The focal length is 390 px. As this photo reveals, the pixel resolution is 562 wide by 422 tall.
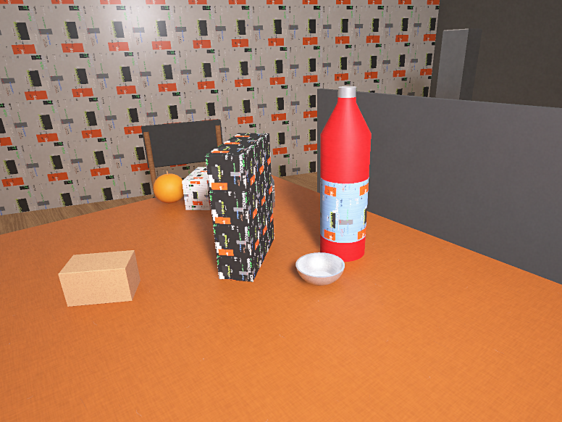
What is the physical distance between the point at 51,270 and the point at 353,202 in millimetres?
582

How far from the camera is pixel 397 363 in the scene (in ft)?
1.629

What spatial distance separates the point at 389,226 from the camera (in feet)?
2.865

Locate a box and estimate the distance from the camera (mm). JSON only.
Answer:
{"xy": [241, 204], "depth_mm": 629}

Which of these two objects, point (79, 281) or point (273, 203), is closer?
point (79, 281)

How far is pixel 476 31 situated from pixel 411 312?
6.487ft

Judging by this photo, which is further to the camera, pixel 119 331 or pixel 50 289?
pixel 50 289

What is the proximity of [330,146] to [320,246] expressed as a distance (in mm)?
209

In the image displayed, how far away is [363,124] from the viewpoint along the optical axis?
66.0cm

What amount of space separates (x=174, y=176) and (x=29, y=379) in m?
0.618

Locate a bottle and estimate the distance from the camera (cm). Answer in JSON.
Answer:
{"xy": [344, 179], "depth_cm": 67.5}

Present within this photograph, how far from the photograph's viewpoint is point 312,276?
2.087 feet

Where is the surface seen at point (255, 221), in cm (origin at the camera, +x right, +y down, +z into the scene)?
(-4.4, 1.8, 67.8)

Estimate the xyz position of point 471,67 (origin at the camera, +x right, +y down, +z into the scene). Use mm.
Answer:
(1026, -769, 2101)

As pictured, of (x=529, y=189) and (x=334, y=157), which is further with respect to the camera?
(x=529, y=189)

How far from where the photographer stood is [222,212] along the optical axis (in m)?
0.642

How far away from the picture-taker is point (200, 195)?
38.76 inches

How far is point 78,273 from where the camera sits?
61.4cm

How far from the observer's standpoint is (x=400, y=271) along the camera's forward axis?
0.698 m
